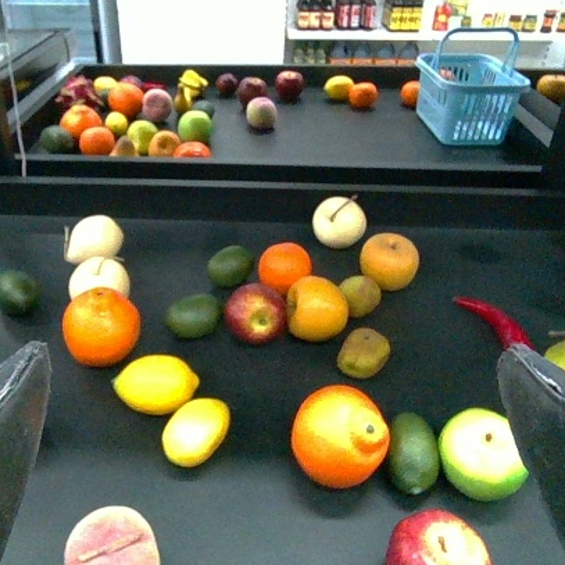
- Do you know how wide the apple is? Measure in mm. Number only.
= 81
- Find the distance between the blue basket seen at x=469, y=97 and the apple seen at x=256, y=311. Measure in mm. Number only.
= 988
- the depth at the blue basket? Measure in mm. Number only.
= 1383
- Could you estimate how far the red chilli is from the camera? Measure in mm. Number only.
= 768
